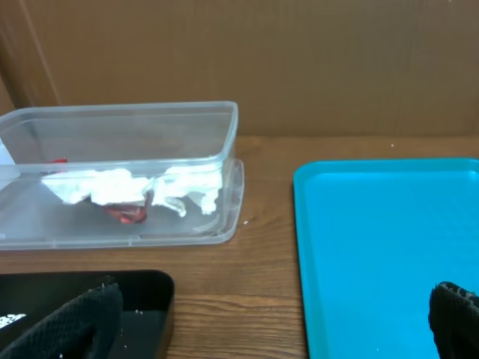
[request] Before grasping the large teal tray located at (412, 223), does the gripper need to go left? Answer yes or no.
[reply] no
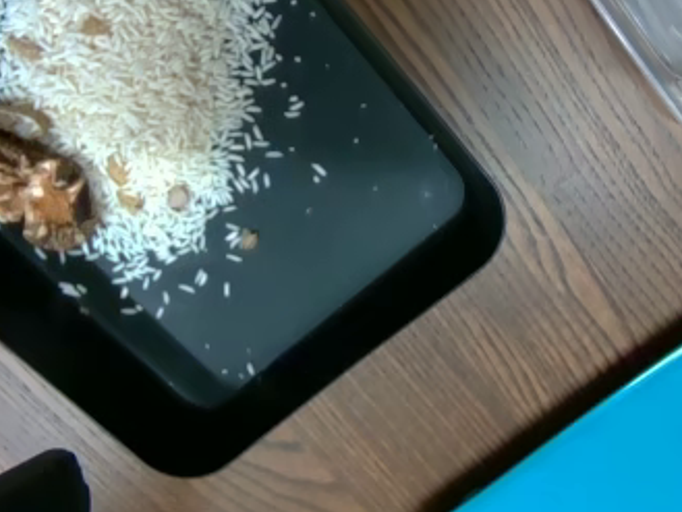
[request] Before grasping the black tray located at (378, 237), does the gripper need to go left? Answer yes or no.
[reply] yes
